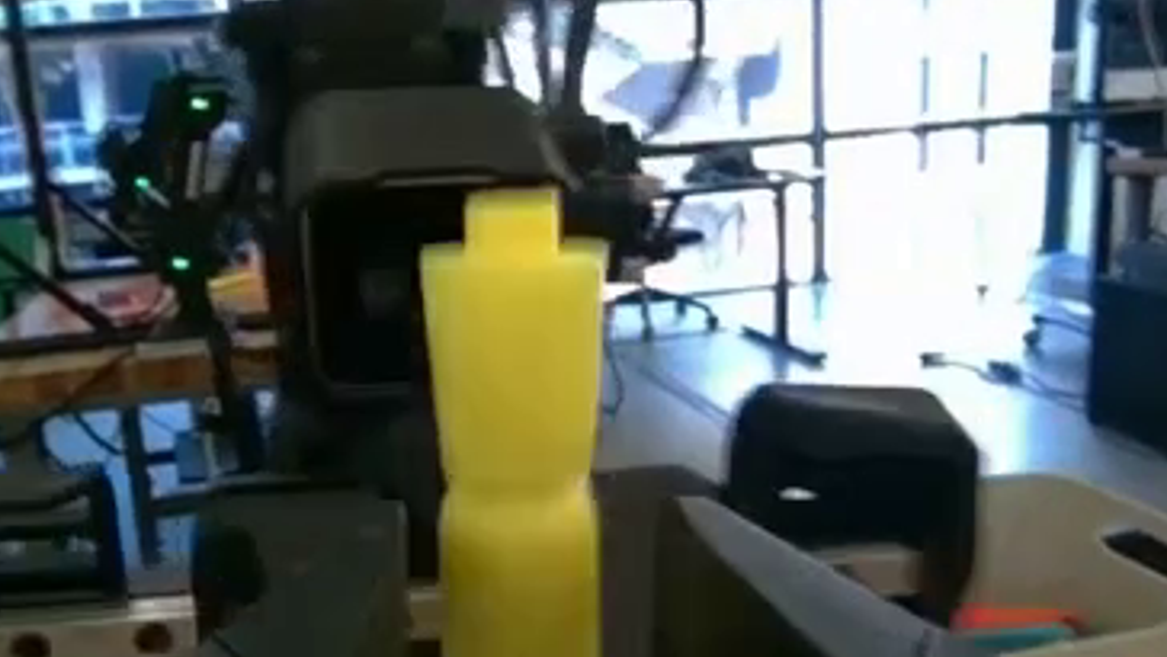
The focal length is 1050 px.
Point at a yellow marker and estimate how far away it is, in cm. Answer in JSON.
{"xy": [514, 283], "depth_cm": 9.8}
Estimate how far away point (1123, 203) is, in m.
3.583
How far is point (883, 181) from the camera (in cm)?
475.7
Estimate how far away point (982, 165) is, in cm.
474.2
